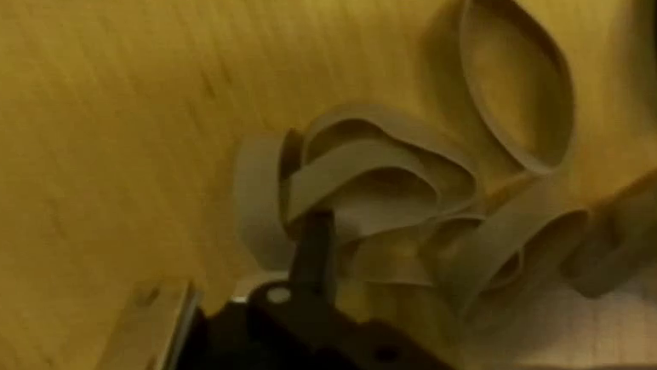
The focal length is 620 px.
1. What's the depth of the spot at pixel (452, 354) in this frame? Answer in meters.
0.214
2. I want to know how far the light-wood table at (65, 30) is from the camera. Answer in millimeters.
178
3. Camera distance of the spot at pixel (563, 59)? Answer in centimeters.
15.1
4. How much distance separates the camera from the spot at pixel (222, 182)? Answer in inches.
7.7
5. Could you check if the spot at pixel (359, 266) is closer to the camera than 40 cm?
yep
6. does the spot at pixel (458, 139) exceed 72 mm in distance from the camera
yep
